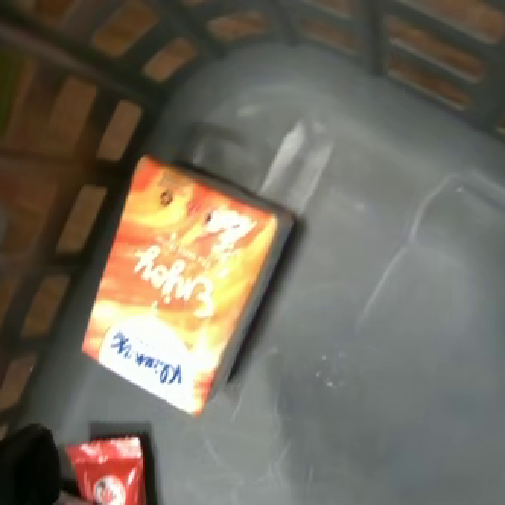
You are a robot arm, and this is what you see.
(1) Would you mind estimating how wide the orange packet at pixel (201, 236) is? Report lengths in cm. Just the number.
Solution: 5
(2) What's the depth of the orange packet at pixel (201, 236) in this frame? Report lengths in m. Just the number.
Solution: 0.16
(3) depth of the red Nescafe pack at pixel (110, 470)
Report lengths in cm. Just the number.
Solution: 20
